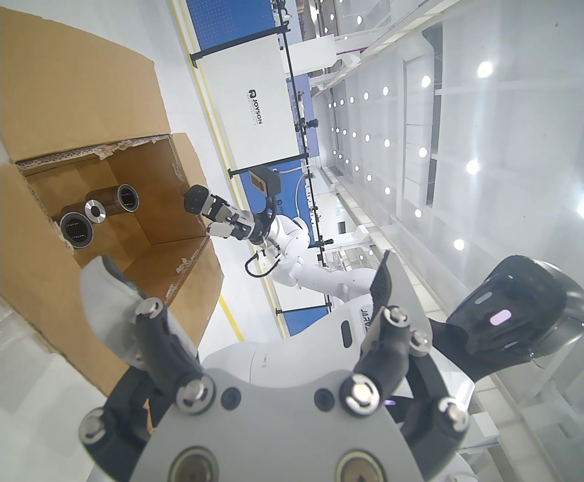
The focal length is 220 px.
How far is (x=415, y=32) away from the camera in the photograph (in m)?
4.376

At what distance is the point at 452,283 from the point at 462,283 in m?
0.254

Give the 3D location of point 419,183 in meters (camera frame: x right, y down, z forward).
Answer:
(3.656, -1.607, 5.596)

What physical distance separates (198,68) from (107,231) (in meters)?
2.994

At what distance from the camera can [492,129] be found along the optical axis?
11.761 ft

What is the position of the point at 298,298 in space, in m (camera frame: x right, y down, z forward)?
(0.345, 0.952, 3.895)

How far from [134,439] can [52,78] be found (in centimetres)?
29.1

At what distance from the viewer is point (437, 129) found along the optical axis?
186.71 inches

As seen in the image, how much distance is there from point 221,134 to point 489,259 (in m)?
5.439

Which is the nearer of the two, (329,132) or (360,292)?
(360,292)

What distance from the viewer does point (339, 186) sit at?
780.7 cm

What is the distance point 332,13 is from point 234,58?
5.293m

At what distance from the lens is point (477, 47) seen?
337.1cm

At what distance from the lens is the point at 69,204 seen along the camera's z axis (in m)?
0.337

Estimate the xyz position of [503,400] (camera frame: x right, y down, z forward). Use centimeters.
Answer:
(426.7, 295.4, 367.6)

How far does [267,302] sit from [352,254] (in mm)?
4120

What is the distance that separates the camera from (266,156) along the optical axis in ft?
9.883

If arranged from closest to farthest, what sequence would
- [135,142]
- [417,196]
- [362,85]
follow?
[135,142] → [417,196] → [362,85]

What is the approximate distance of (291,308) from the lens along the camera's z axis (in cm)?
397.4

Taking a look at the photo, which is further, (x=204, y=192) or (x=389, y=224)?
(x=389, y=224)

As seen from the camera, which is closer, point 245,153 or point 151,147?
point 151,147

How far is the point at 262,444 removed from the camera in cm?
5.0

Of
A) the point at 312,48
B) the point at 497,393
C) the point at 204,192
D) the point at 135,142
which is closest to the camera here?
the point at 135,142
